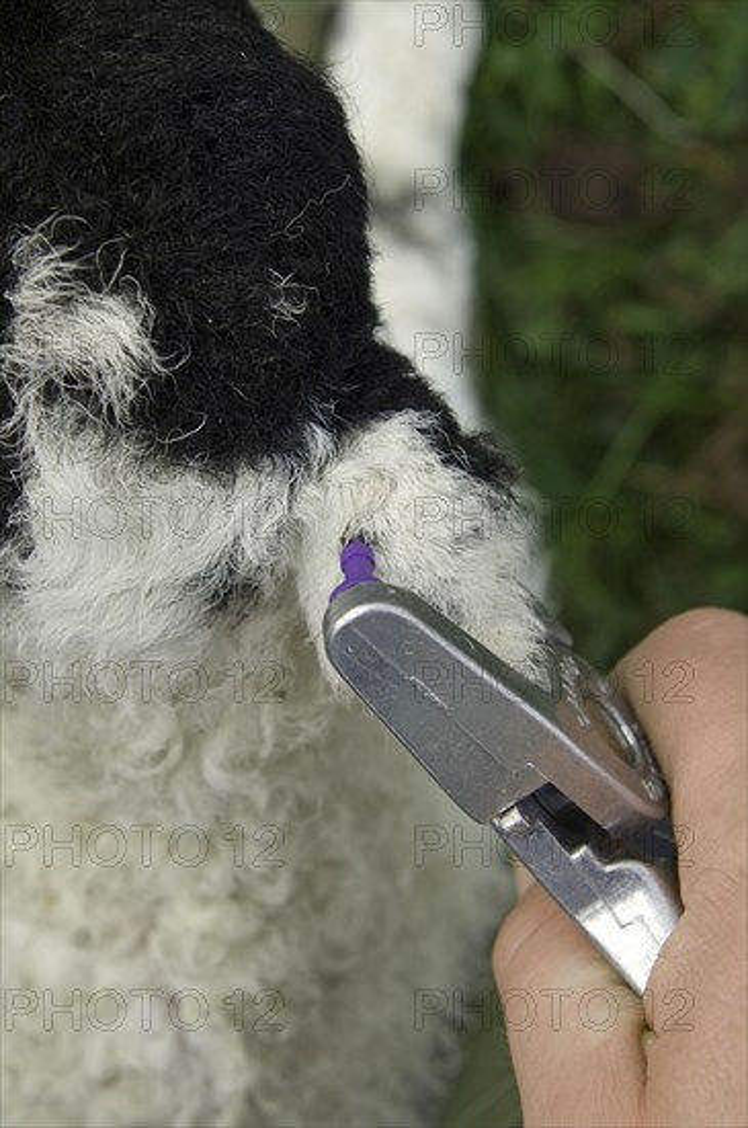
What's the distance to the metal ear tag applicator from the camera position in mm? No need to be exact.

About 396 millimetres

